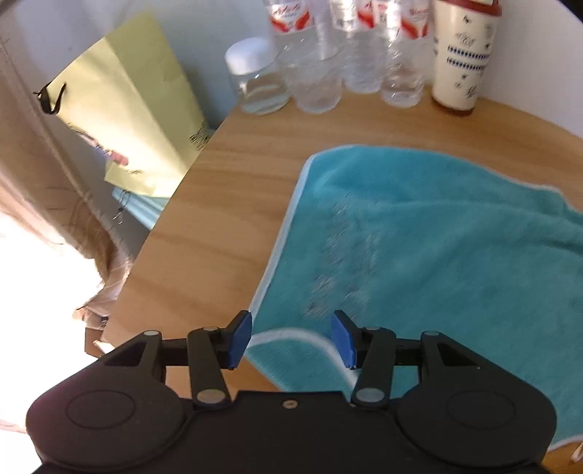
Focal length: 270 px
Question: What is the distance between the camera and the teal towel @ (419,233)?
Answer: 24.0 cm

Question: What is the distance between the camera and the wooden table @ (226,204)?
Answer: 31.0 cm

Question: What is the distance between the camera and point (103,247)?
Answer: 71.6 cm

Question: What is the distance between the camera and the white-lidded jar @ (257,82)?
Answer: 32.6 cm

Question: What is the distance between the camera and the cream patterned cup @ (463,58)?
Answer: 21.7 cm

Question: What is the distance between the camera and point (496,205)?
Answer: 23.3 cm

